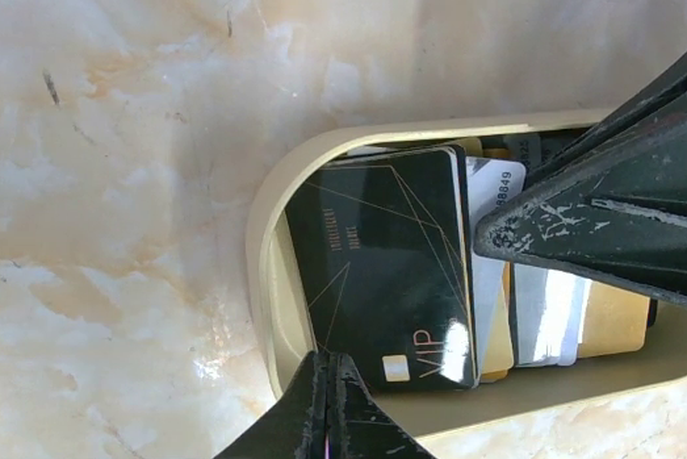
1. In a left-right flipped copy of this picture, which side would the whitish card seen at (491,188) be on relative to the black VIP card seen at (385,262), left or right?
left
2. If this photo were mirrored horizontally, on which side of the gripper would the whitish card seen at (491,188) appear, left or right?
left
